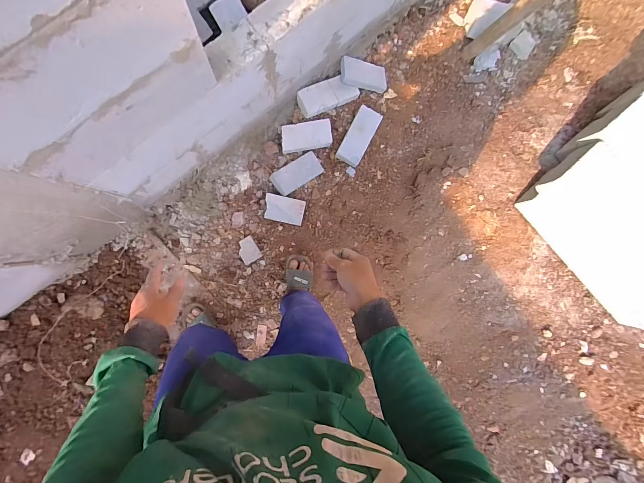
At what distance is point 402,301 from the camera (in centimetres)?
130.7

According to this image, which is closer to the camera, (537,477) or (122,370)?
(122,370)

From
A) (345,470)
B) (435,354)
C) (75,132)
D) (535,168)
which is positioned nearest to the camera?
(345,470)

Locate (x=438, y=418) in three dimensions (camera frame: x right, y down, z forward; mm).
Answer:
(141, 214, 391)

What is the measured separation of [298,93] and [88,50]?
0.892m

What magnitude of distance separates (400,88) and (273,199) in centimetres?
73.1

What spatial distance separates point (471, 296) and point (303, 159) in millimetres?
869

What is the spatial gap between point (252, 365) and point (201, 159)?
92.9 cm

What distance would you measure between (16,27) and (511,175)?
1359 millimetres

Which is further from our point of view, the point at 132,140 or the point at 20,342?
the point at 20,342

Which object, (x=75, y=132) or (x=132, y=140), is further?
(x=132, y=140)

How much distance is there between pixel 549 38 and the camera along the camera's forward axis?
4.460 feet

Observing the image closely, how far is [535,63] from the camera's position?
1.350 meters

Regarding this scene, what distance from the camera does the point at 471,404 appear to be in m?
1.320

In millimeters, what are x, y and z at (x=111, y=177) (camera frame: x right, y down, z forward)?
(-571, -172, 876)

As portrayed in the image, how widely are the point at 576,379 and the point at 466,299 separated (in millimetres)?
494

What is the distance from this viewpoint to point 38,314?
116.2cm

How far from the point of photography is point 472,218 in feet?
4.038

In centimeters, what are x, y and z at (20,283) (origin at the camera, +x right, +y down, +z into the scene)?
(-94.1, 13.1, 100.7)

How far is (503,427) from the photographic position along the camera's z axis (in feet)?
4.300

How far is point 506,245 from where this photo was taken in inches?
48.04

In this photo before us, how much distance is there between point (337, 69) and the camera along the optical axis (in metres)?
1.345

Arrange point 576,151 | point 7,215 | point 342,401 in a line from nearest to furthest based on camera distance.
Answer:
point 342,401
point 7,215
point 576,151
